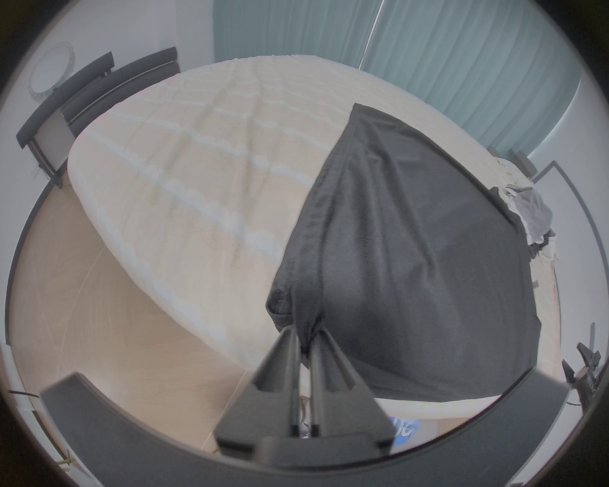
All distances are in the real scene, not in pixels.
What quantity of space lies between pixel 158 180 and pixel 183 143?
6.4cm

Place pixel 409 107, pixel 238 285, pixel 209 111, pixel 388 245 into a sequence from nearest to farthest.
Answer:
pixel 238 285, pixel 388 245, pixel 209 111, pixel 409 107

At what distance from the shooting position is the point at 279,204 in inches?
5.49

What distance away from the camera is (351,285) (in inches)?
4.37

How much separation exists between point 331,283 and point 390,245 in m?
0.07

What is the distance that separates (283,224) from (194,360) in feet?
1.81

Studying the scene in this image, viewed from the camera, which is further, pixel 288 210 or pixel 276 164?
pixel 276 164

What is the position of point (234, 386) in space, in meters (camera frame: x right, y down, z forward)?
(-0.202, 0.419, 0.371)

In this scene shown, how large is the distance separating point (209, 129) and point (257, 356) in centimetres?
26.1

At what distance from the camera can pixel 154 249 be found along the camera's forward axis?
0.11 metres

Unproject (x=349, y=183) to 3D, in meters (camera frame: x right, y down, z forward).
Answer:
(0.044, -0.060, 0.153)

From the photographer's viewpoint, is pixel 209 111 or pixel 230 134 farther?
pixel 209 111

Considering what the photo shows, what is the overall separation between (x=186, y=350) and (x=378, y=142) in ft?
2.27

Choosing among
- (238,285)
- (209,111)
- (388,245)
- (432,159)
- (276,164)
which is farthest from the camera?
(432,159)

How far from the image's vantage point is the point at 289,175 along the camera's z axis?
0.514ft

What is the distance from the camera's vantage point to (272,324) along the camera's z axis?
0.334 feet

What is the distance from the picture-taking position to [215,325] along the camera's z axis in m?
0.10

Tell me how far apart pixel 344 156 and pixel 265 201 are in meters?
0.11

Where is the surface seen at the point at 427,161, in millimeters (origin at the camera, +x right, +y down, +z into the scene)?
(199, -133, 210)

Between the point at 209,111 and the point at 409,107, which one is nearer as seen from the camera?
the point at 209,111

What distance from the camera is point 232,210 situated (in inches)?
5.14

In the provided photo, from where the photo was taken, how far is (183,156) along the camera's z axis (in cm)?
14.9

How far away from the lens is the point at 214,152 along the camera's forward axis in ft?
0.52
